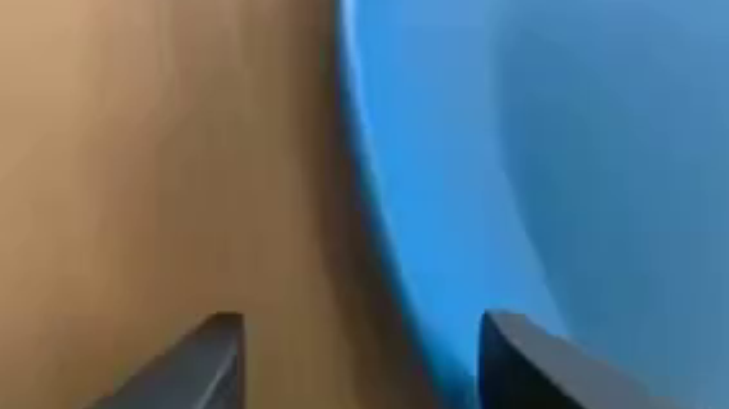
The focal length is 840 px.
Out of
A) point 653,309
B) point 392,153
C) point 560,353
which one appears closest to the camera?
point 560,353

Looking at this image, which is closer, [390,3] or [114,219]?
[114,219]

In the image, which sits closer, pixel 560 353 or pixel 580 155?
pixel 560 353

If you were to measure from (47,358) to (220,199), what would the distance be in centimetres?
3.4

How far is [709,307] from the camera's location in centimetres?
15.9

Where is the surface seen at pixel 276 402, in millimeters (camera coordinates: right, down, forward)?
(-12, 27, 114)

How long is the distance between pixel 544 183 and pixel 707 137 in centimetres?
4.9

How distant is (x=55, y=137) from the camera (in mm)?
109

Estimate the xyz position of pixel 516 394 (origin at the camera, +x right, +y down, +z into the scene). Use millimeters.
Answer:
(16, 21, 93)

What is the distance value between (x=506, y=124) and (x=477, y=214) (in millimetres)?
21

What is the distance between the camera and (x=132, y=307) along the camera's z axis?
107 mm

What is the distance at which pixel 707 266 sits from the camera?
0.535ft

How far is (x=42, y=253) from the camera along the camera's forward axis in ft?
0.338

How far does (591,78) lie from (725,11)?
2.07 inches

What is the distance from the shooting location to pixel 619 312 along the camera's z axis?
0.147 m

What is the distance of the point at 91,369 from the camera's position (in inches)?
3.99

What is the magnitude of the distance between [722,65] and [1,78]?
14.9cm

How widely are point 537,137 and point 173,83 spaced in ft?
0.212

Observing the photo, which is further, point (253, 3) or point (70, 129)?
point (253, 3)

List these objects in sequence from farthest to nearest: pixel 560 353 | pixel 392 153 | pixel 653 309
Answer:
pixel 653 309 → pixel 392 153 → pixel 560 353

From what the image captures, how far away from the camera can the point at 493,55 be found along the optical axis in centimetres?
14.8

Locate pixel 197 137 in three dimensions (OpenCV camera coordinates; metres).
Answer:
(-0.025, -0.010, 0.121)

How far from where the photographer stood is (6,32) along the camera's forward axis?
11.1 cm
